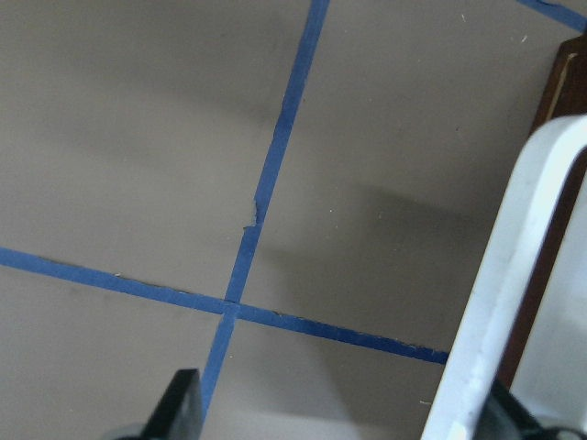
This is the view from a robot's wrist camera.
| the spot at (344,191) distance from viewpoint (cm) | 27 |
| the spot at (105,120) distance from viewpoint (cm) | 24 |
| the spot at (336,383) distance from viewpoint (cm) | 29 |
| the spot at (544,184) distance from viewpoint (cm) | 15 |
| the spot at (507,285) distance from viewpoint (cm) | 15 |
